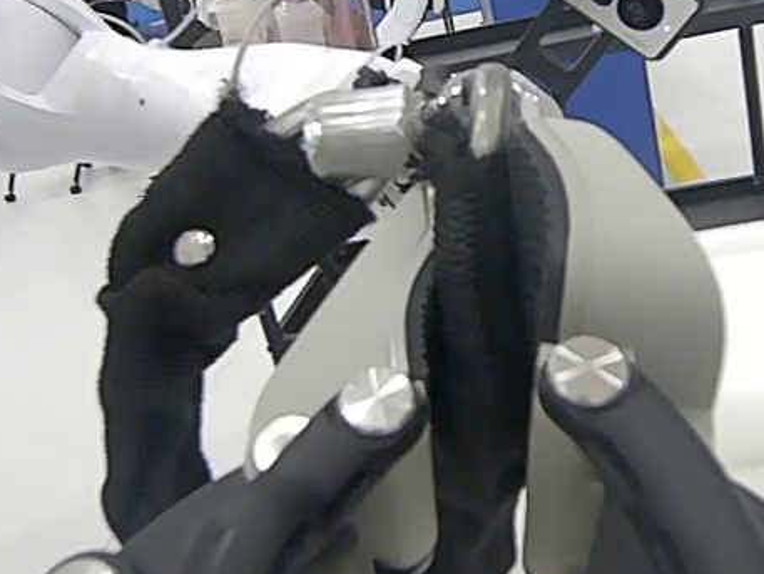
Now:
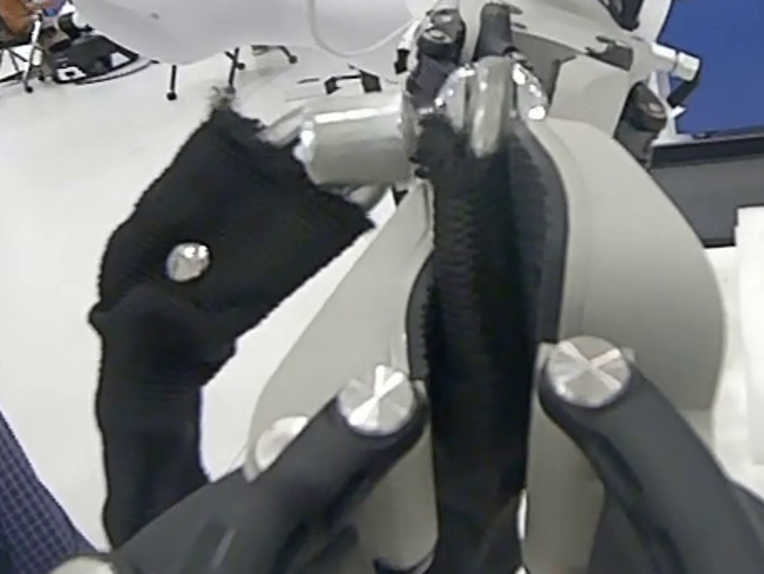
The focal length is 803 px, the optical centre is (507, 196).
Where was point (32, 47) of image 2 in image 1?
out of view
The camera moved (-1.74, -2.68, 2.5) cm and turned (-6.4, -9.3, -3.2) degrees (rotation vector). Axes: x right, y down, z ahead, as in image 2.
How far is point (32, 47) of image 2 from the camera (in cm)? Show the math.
In image 1: out of view, so can't triangulate
Estimated depth ≈ 475.6 cm
